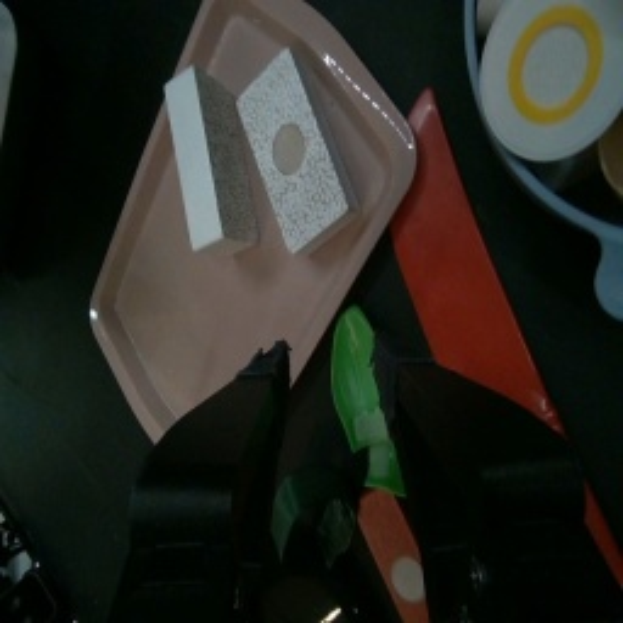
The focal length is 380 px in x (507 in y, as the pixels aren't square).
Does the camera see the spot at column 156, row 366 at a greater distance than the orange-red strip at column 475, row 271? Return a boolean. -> True
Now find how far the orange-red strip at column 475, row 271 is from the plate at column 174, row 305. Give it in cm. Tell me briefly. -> Approximately 19.5 cm.
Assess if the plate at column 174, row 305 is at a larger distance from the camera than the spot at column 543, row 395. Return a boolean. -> True
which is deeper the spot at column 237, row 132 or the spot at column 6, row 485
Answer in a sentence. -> The spot at column 6, row 485 is further.
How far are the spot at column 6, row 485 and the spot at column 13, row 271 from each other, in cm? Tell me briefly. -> About 15.8 cm, straight-line.
